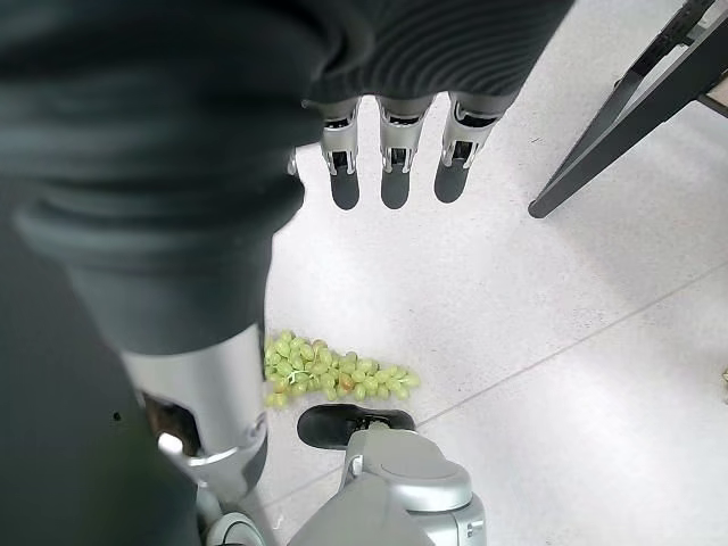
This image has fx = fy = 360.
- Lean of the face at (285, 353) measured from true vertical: 64°
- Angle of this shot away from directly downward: 14°
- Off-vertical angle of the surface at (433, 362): 90°
